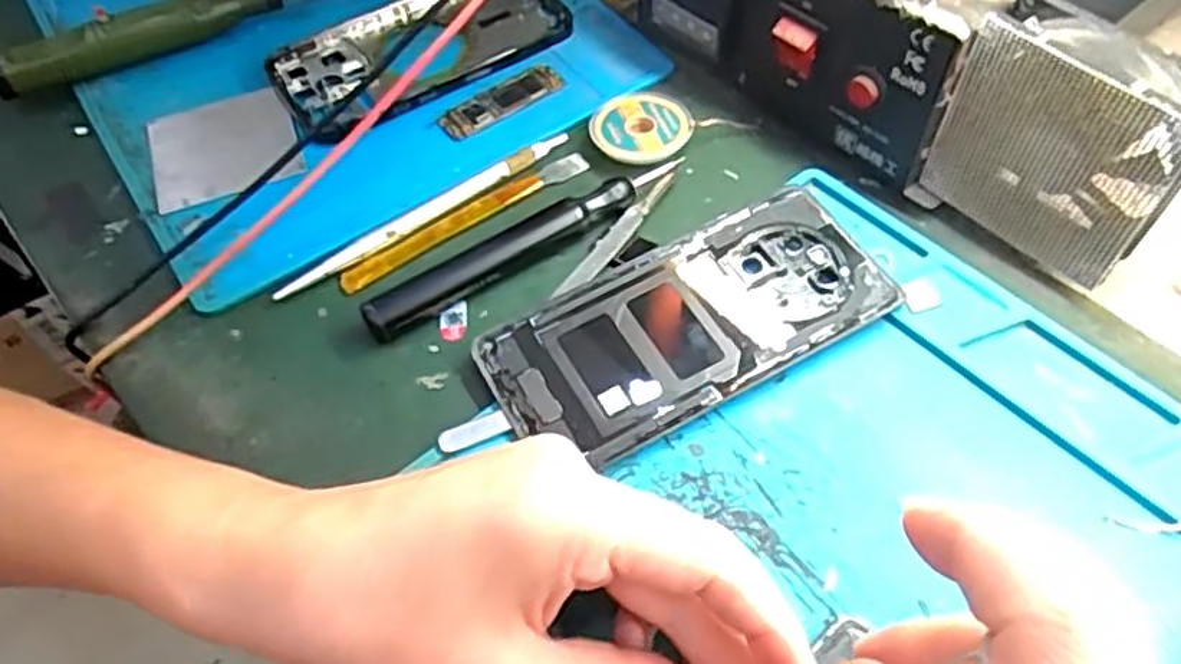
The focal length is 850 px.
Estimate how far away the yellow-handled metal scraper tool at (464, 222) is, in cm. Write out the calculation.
Opposite edges: (338, 286), (583, 157)
Real span across the view ≈ 12.1 cm
Apparent span = √((583 − 338)² + (286 − 157)²) = 277 px
Depth = focal length × real span / apparent span = 850 × 12.1 / 277 = 37.1 cm
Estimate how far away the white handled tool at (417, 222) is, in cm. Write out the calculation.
Opposite edges: (272, 298), (567, 137)
Real span across the view ≈ 14.6 cm
Apparent span = √((567 − 272)² + (298 − 137)²) = 336 px
Depth = focal length × real span / apparent span = 850 × 14.6 / 336 = 36.9 cm
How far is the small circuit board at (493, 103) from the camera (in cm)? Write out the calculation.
Opposite edges: (443, 131), (556, 72)
Real span across the view ≈ 6.2 cm
Apparent span = √((556 − 443)² + (131 − 72)²) = 127 px
Depth = focal length × real span / apparent span = 850 × 6.2 / 127 = 41.5 cm
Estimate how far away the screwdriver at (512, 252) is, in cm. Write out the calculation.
Opposite edges: (372, 331), (682, 157)
Real span across the view ≈ 14.8 cm
Apparent span = √((682 − 372)² + (331 − 157)²) = 355 px
Depth = focal length × real span / apparent span = 850 × 14.8 / 355 = 35.4 cm
